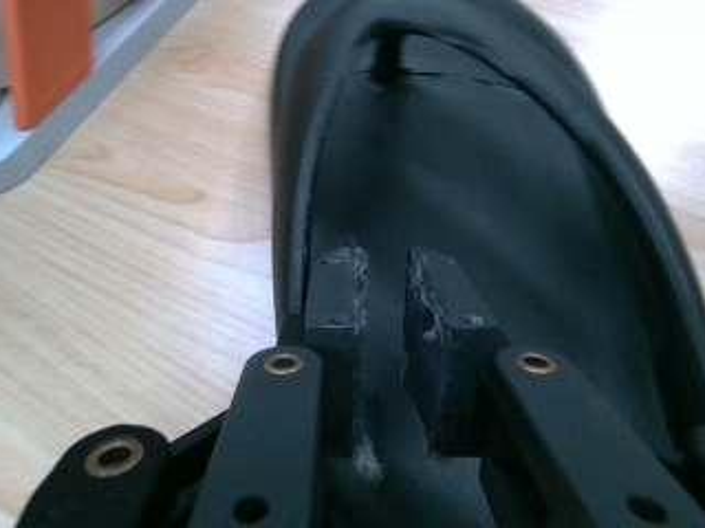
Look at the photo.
Q: how far away is the spot at pixel [681, 229] from the camera in this shot
A: I'd say 15.5cm.
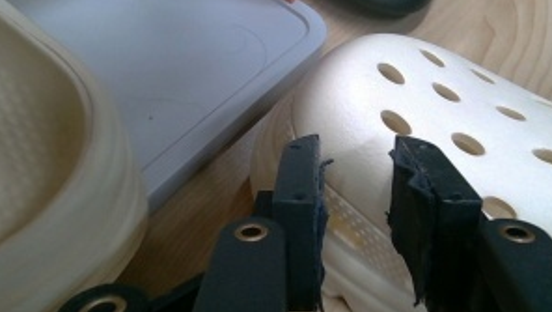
Q: how far away is the spot at pixel [426, 288] from the camera in this shot
A: I'd say 7.6cm.
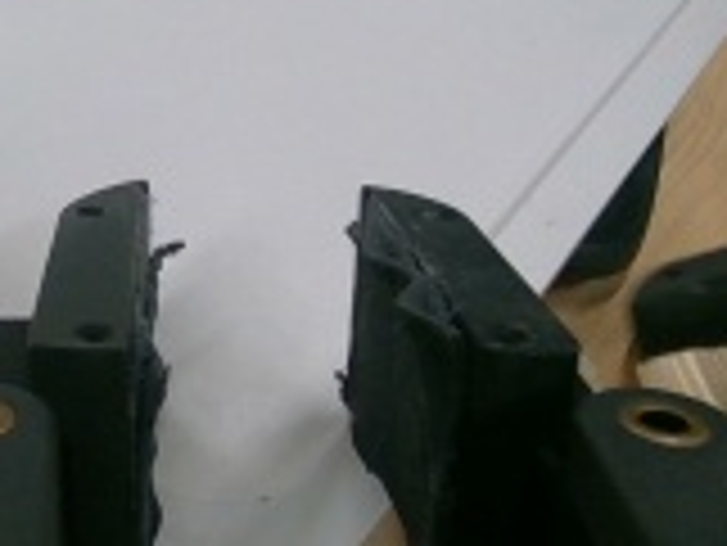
Q: how far away is the spot at pixel [670, 480] from the camera in this shot
A: I'd say 6.8cm.
